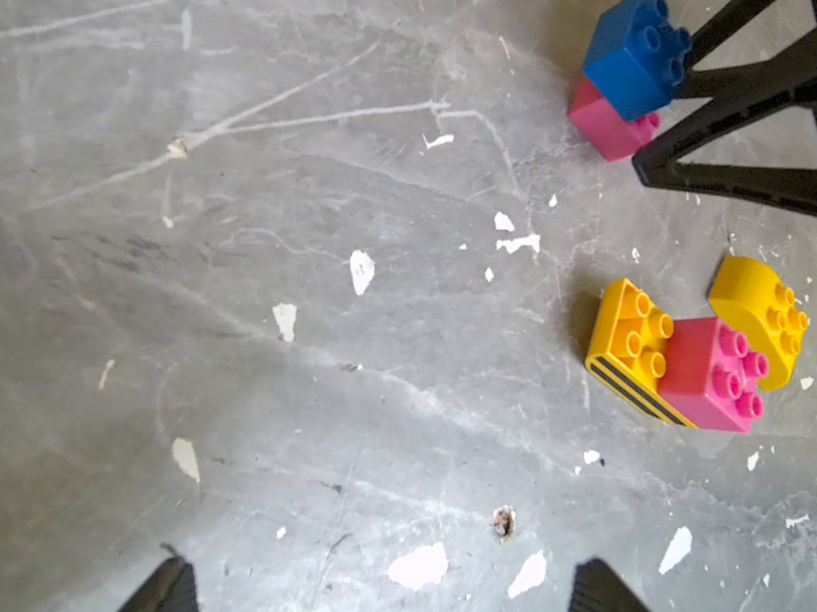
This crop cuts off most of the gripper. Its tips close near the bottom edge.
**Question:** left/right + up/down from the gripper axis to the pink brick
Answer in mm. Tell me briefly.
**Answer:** Adjust 99 mm to the right and 38 mm up.

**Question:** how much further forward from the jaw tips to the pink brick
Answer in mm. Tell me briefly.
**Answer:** Approximately 172 mm.

